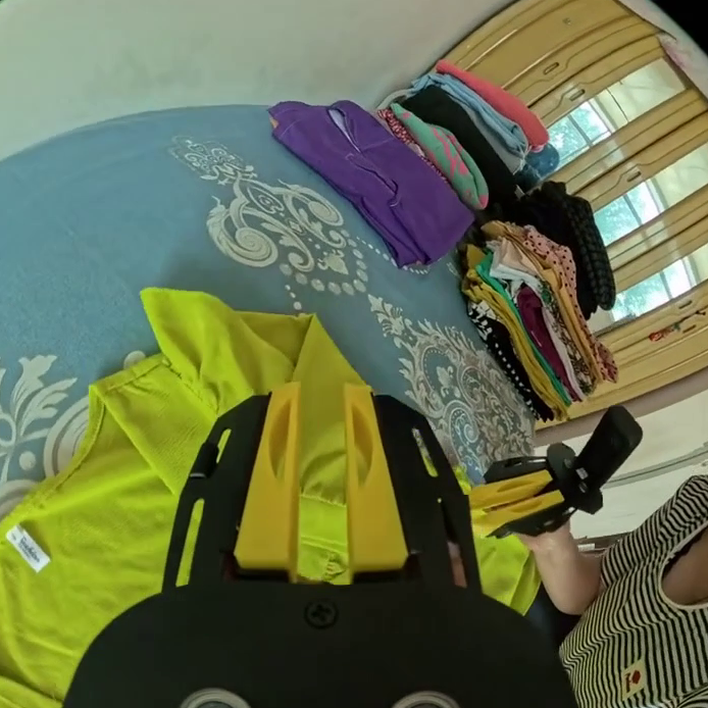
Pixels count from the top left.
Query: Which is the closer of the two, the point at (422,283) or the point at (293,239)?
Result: the point at (293,239)
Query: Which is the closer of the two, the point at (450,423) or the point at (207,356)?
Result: the point at (207,356)
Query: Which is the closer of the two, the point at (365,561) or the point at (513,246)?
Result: the point at (365,561)
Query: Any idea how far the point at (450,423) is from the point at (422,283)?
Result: about 27.1 cm
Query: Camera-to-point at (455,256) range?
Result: about 72.6 cm
